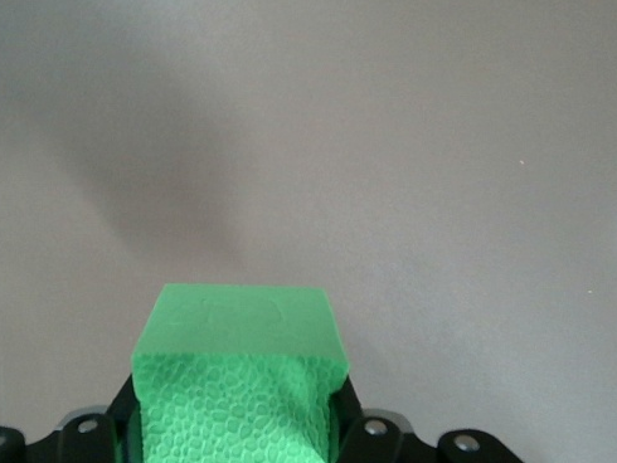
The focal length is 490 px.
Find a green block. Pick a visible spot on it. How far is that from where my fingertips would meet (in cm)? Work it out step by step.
Where the fingertips would meet: at (241, 400), depth ≈ 16.4 cm
Green block: at (238, 365), depth ≈ 12.7 cm
Forward = object depth - fingertip depth = 12.7 - 16.4 = -3.7 cm
Right of the fingertips ≈ 0.2 cm
Down from the fingertips ≈ -2.3 cm
Total distance = sqrt(forward^2 + right^2 + down^2) = sqrt((-3.7)^2 + 0.2^2 + (-2.3)^2) = 4.4 cm
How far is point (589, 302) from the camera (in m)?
0.319
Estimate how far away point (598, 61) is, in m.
0.291
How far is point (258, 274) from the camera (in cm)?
31.0
